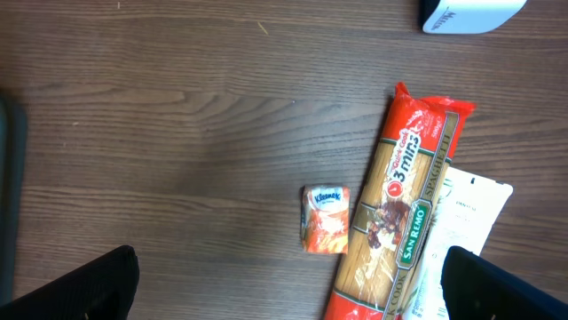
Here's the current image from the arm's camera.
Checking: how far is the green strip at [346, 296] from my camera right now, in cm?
32.6

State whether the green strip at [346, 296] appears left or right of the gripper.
right

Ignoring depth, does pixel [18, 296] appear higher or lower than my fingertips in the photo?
lower

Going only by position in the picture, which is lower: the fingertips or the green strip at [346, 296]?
the green strip at [346, 296]

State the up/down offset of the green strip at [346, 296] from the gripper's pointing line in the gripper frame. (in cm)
20.9 down

